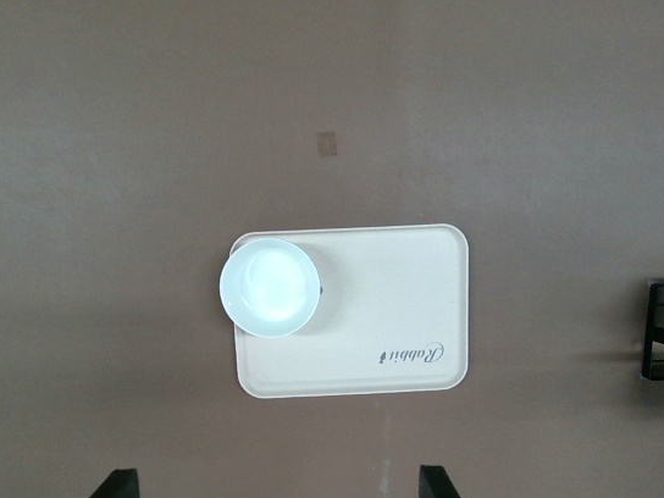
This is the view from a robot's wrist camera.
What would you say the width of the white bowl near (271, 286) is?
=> Approximately 12 centimeters
